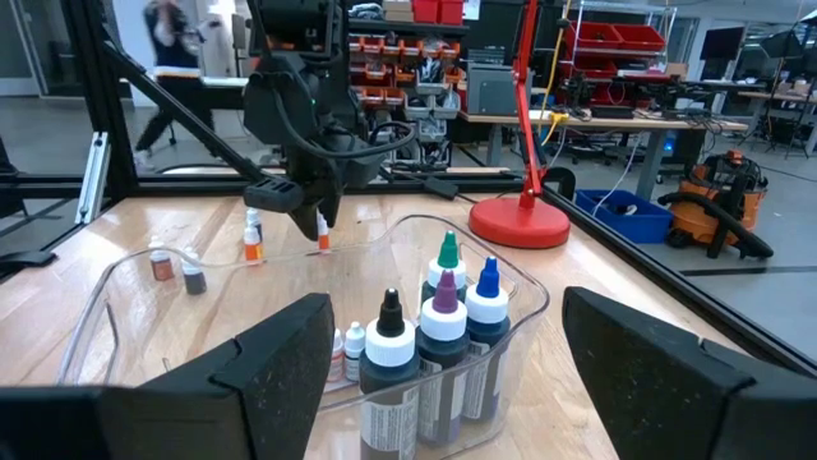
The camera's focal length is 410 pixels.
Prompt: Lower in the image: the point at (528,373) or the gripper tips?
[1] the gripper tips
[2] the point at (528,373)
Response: 2

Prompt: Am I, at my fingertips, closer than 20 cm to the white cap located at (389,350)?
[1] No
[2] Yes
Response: 2

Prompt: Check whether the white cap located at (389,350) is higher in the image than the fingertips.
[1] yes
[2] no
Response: 2

